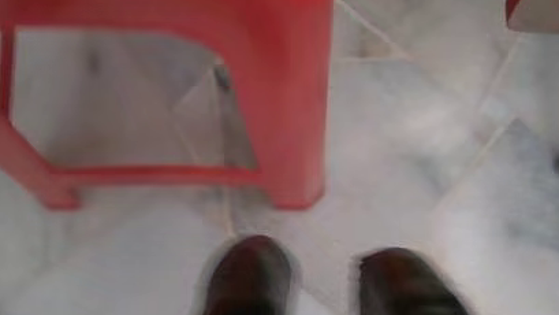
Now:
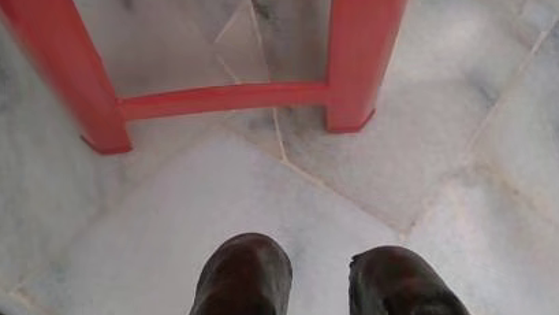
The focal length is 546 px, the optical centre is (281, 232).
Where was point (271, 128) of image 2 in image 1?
[217, 200]
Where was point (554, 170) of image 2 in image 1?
[499, 266]
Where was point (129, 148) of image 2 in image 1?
[77, 206]
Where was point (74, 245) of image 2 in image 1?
[13, 297]
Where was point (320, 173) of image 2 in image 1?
hidden
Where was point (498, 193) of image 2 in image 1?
hidden
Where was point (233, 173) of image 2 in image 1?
[177, 240]
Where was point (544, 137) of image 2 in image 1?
[492, 232]
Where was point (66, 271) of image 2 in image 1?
out of view
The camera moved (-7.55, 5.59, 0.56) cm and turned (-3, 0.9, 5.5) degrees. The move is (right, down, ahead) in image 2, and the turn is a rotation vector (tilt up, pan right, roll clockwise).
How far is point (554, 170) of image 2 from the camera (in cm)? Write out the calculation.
Same point in image 1: (499, 266)
Lens distortion: small
Without the rotation = (499, 266) rotated by (3, -0.9, -5.5) degrees = (490, 217)
Disparity in x = 490 − 554 = -64 px
Pixels from centre = 490 − 281 = 209 px
Depth = (focal length × move right − pixels from centre × move ahead) / disparity = (546 × (-7.55) − 209 × 0.56) / (-64) = (-4122.3 − 117.04) / (-64) = -4239.34 / (-64) = 66.2 cm
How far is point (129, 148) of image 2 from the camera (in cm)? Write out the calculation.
Same point in image 1: (77, 206)
Lens distortion: small
Without the rotation = (77, 206) rotated by (3, -0.9, -5.5) degrees = (64, 197)
Disparity in x = 64 − 129 = -65 px
Pixels from centre = 64 − 281 = -217 px
Depth = (focal length × move right − pixels from centre × move ahead) / disparity = (546 × (-7.55) − (-217) × 0.56) / (-65) = (-4122.3 − (-121.52)) / (-65) = -4000.78 / (-65) = 61.6 cm
